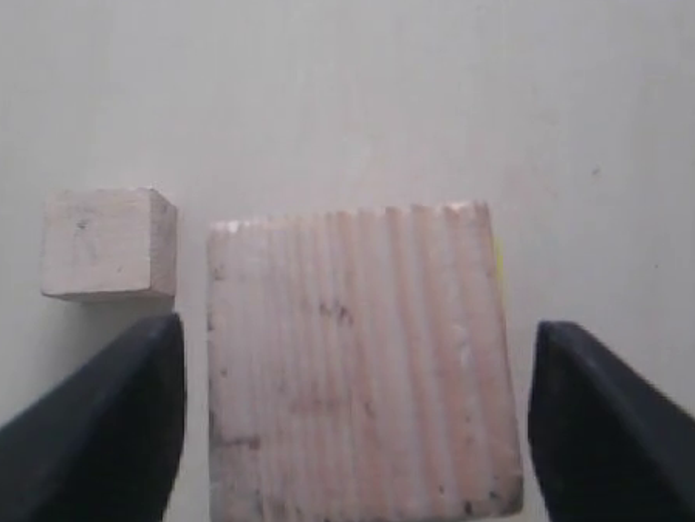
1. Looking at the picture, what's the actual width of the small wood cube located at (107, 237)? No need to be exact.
About 5cm across.
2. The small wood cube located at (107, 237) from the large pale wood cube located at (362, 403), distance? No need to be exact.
~19cm
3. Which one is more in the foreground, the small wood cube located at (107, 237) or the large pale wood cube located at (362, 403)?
The large pale wood cube is nearer the lens.
